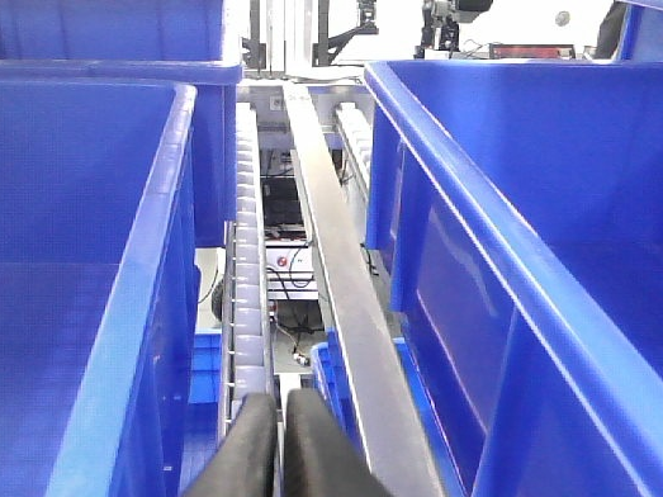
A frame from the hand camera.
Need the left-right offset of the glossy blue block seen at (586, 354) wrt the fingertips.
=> Right 3.7 in
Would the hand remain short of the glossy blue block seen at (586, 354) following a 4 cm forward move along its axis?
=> Yes
